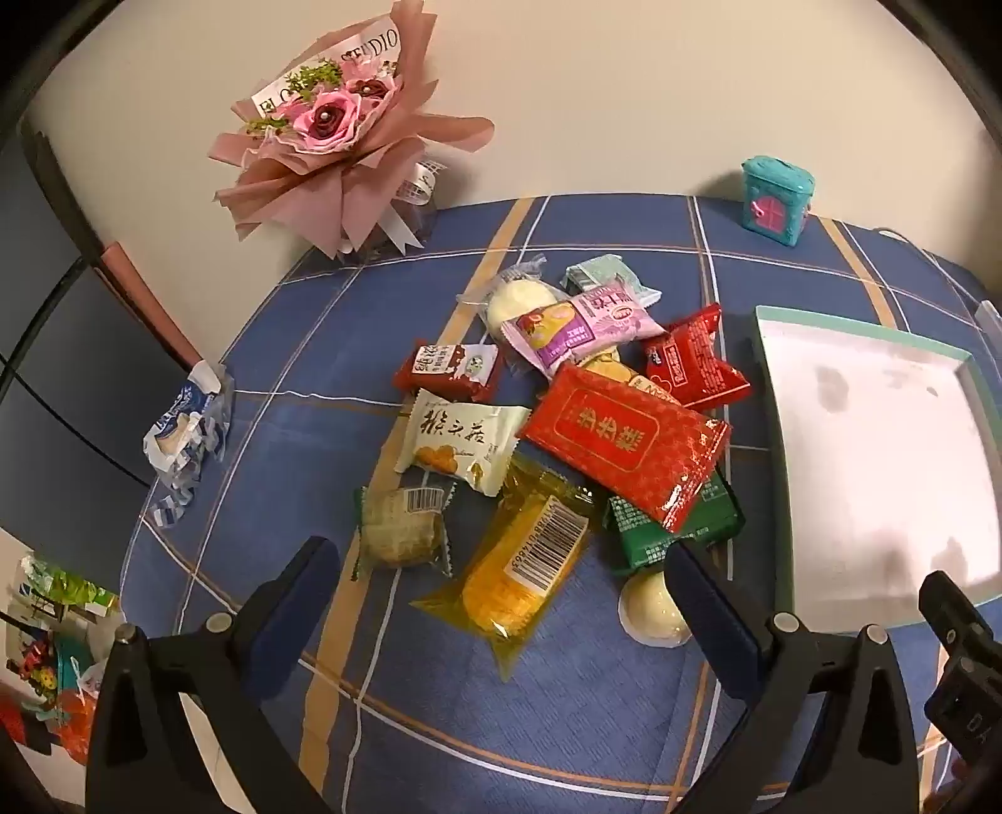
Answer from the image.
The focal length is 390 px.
Query: Dragging a cursor across the photo from the right edge to the left edge, which would it pass first, the big red packet @ (652, 450) or the pink flower bouquet?
Result: The big red packet
Query: Counting sideways only, which of the big red packet @ (652, 450) or the pink flower bouquet sits farther from the left side of the frame?
Result: The big red packet
Query: Suppose one were moved onto the camera's line of sight to the other, both keeping their distances. Which of the pink flower bouquet or the big red packet @ (652, 450) would do the blocking?
Result: The big red packet
Query: Would `dist(the pink flower bouquet) < dist(the big red packet @ (652, 450))` evaluate to true, with dist measured from the camera?
Result: No
